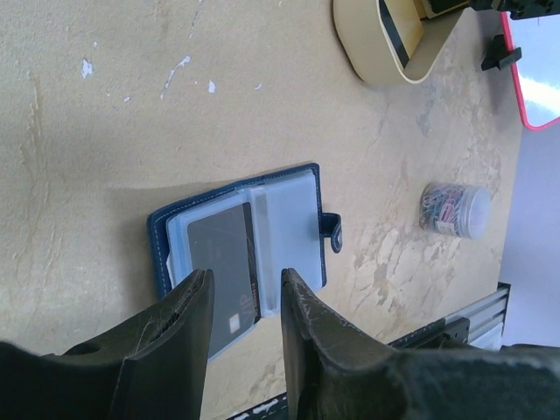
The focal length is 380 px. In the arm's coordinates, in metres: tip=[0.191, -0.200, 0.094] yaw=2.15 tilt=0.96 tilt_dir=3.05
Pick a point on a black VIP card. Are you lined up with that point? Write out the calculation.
Black VIP card: at (220, 234)
Spot straight below the gripper: (169, 248)
Offset right in the image ~ 0.037 m
Offset up in the image ~ 0.002 m
Image right, in the arm's axes = (cos(yaw), sin(yaw)) = (cos(2.15), sin(2.15)) = (-0.547, 0.837)
Image up, in the arm's axes = (-sin(yaw), cos(yaw)) = (-0.837, -0.547)
Move = offset right * image right + offset up * image up = 0.037 * (-0.547, 0.837) + 0.002 * (-0.837, -0.547) = (-0.022, 0.030) m
Target = tip + move = (0.191, -0.200) + (-0.022, 0.030) = (0.169, -0.170) m
Distance to move = sqrt((-0.022)**2 + 0.030**2) = 0.037 m
Lined up (within 0.02 m)? 0.037 >= 0.02, so no
